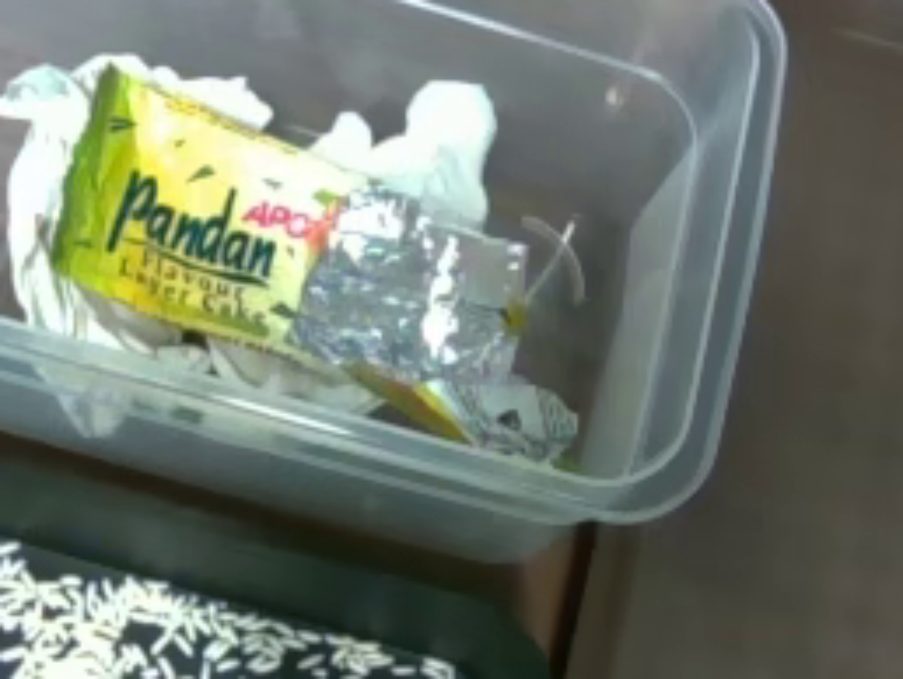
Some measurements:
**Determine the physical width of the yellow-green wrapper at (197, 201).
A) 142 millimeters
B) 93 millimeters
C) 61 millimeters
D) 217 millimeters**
C) 61 millimeters

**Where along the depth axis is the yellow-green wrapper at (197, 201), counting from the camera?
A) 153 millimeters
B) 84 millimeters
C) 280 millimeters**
C) 280 millimeters

